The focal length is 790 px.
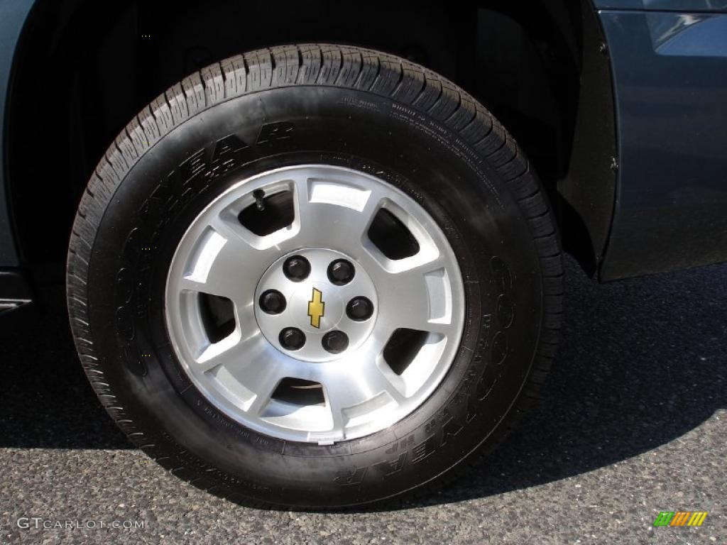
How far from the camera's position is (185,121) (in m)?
1.65

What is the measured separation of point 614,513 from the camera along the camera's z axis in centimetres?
183

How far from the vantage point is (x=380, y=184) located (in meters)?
1.69

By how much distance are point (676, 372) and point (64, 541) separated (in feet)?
5.97

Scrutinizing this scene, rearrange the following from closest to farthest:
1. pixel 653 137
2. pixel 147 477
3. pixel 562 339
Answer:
pixel 653 137 < pixel 147 477 < pixel 562 339

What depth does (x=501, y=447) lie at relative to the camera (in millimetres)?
2078

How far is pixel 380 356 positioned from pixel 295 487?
35 centimetres

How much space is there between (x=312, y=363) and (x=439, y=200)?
47cm

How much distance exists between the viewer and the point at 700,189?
170 cm

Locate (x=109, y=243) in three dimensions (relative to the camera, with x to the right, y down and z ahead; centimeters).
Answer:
(-54, -6, 169)

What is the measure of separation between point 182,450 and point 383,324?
54 centimetres

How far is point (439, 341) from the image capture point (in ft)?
5.89

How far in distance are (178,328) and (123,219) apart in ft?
0.89

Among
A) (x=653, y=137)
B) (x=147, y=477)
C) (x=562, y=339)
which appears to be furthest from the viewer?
(x=562, y=339)

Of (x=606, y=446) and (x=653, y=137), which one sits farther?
(x=606, y=446)

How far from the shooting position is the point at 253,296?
175 centimetres

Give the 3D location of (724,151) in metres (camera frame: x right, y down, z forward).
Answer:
(0.76, -0.26, 1.67)

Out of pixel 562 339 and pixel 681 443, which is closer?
pixel 681 443

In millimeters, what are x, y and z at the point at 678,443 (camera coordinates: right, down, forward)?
(845, 458, 2117)

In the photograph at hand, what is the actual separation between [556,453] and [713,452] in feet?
1.36

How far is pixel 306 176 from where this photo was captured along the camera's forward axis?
168 centimetres

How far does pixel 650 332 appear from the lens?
274 centimetres
